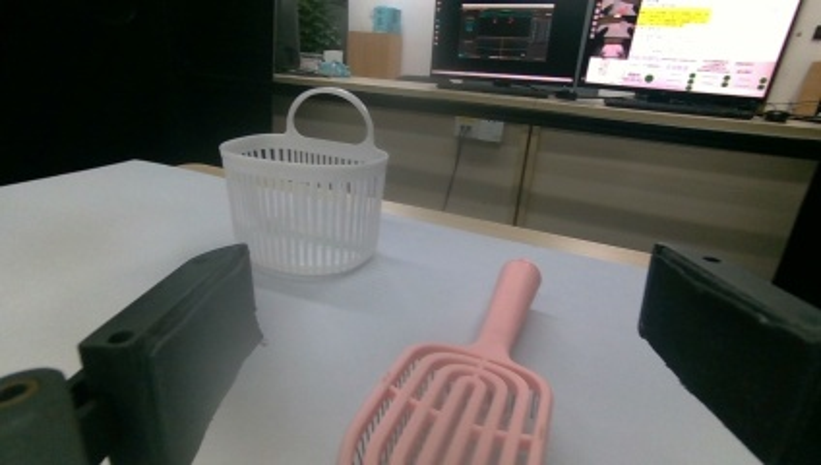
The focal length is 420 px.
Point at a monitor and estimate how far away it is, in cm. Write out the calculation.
Position in the image: (506, 41)
Opposite edges: (432, 45), (581, 45)
Size in the image = 581 - 432 = 149 px
Physical size ~ 60.1 cm
Distance = focal length * physical size / size in the image = 420 * 60.1 / 149 = 169.4 cm
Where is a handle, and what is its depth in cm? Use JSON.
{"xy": [519, 276], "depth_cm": 29.5}
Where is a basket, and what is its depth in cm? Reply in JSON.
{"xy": [306, 183], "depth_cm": 30.3}
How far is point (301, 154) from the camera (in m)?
0.40
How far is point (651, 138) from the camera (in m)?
1.23
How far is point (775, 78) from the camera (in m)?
1.39
